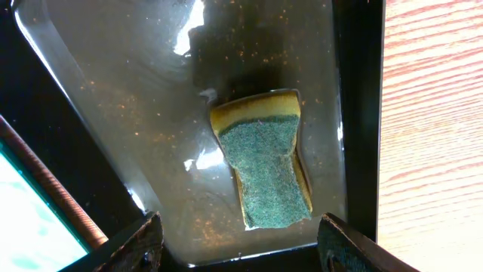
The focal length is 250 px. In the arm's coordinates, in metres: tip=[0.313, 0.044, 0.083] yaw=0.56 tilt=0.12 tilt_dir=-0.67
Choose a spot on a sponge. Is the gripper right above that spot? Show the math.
Sponge: at (268, 170)
Going straight down, the gripper lands at: (235, 140)
Error right in the image ~ 0.021 m
Error up in the image ~ -0.023 m
Image right, in the arm's axes = (cos(yaw), sin(yaw)) = (cos(0.56), sin(0.56)) = (0.847, 0.531)
Image up, in the arm's axes = (-sin(yaw), cos(yaw)) = (-0.531, 0.847)
Move = error right * image right + error up * image up = 0.021 * (0.847, 0.531) + (-0.023) * (-0.531, 0.847) = (0.030, -0.008) m
Target = tip + move = (0.313, 0.044) + (0.030, -0.008) = (0.343, 0.036) m
Distance to move = sqrt(0.030**2 + (-0.008)**2) = 0.031 m
Lined up (within 0.02 m)? 0.031 >= 0.02, so no
